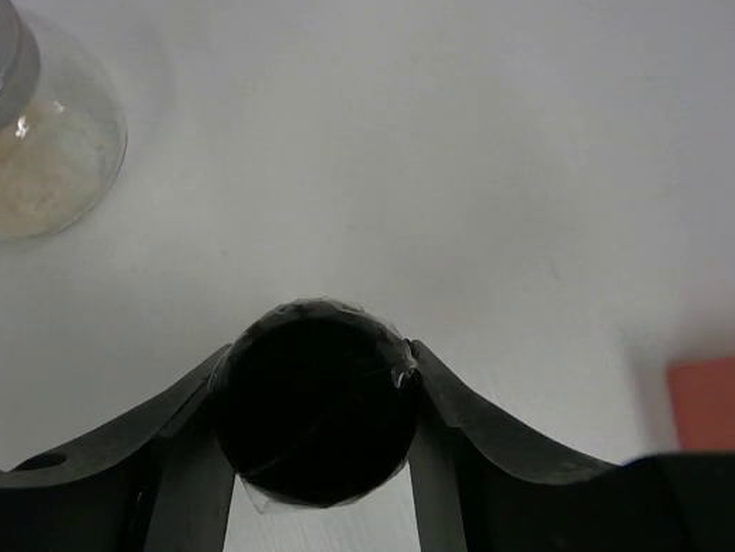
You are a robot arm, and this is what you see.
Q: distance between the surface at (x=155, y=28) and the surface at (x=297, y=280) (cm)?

16.9 cm

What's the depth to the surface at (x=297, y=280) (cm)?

28.8 cm

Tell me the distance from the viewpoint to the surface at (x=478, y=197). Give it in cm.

31.4 cm

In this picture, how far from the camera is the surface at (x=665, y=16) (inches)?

14.4 in

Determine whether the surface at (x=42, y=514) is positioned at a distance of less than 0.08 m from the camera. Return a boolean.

true

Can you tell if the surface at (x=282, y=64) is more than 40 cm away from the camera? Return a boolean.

false

